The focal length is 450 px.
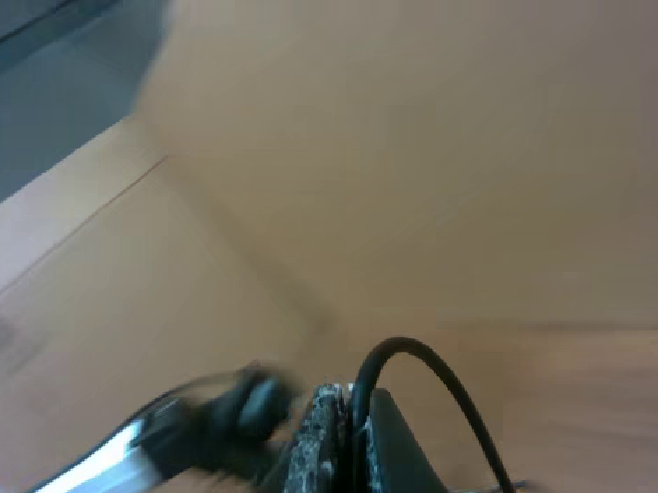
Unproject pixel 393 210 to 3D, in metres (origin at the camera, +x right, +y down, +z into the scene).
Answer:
(0.101, -0.056, 0.696)

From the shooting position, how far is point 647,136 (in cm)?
39.9

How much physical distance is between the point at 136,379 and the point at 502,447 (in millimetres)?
887

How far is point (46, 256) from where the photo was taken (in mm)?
1085

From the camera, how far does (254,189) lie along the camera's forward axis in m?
0.90

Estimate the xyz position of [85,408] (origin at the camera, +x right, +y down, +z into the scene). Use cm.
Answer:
(-55.5, 37.2, 108.3)

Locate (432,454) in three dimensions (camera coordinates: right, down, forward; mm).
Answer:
(162, 324, 695)

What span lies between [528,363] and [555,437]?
13.6 cm

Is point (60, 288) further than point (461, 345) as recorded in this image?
Yes

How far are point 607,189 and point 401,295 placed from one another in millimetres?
457

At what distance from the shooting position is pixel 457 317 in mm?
805

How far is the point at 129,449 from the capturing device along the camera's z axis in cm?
47.1

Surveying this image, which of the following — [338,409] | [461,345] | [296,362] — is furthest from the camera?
[296,362]

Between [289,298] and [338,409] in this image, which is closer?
[338,409]

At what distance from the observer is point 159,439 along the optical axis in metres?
0.47

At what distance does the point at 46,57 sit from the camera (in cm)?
144.7

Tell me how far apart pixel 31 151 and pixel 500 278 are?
4.550 ft

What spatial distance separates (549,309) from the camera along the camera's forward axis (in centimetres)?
64.8

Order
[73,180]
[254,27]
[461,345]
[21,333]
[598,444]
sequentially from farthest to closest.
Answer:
[73,180], [21,333], [461,345], [254,27], [598,444]

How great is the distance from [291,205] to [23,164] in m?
0.98

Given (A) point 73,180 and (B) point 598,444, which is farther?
(A) point 73,180

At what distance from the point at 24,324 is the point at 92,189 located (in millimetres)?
339

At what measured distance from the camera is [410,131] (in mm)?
566
